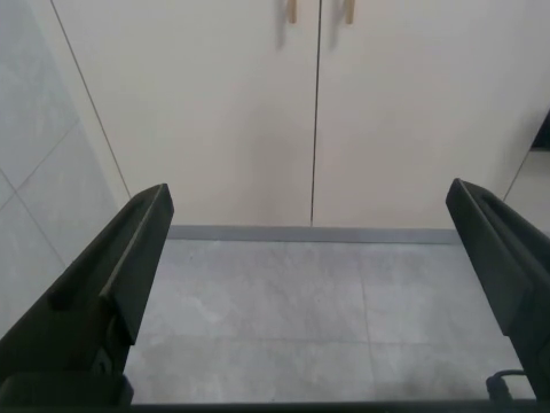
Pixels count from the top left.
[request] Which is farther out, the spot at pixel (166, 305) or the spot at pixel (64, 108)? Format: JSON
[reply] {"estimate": "spot at pixel (166, 305)"}
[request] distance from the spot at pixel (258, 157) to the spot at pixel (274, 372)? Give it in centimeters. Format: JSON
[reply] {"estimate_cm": 42.8}
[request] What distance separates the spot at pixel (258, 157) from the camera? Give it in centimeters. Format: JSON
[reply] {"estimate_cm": 72.9}
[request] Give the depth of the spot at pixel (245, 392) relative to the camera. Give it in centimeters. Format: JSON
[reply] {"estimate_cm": 71.7}
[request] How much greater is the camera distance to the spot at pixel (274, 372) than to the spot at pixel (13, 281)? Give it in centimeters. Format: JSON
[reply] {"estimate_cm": 22.4}
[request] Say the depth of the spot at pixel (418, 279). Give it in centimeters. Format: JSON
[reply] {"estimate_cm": 88.7}
